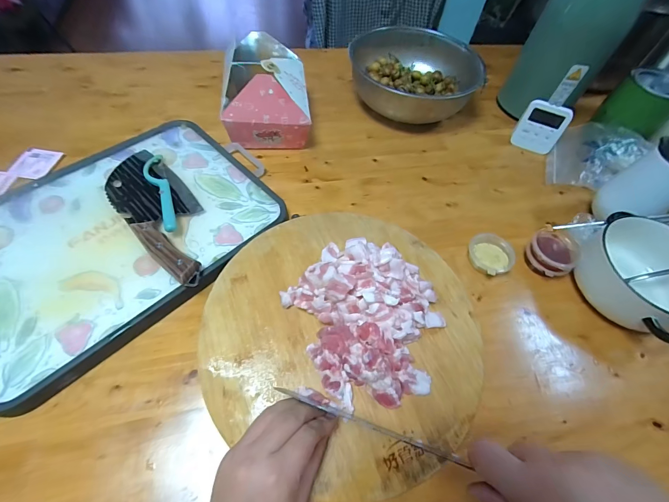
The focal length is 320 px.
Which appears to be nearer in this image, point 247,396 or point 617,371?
point 247,396

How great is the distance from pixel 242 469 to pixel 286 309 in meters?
0.167

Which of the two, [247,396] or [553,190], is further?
[553,190]

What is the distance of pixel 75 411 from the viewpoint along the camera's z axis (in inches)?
12.90

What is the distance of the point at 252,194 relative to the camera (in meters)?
0.475

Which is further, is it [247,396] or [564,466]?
[247,396]

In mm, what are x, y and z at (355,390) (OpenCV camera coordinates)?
(23, 149, 341)

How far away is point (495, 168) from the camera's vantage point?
0.572 meters

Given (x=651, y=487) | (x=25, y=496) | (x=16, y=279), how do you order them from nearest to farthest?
(x=651, y=487), (x=25, y=496), (x=16, y=279)

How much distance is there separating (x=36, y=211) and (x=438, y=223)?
566 mm

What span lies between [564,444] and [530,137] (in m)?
0.506

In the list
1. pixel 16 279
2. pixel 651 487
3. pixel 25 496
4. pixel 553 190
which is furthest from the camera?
pixel 553 190

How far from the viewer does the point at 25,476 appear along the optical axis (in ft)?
0.979

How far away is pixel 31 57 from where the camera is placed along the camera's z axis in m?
0.646

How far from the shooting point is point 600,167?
1.814 feet

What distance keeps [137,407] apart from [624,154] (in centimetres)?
80.8

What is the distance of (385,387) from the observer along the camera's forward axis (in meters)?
0.328

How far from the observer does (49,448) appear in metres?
0.310

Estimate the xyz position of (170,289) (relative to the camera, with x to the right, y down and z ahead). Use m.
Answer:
(-0.198, 0.047, 0.387)

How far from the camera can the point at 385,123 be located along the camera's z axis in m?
0.615

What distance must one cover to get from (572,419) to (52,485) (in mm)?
536

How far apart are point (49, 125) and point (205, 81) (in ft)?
0.920

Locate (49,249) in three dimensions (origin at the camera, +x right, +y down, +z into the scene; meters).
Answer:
(-0.361, -0.001, 0.406)
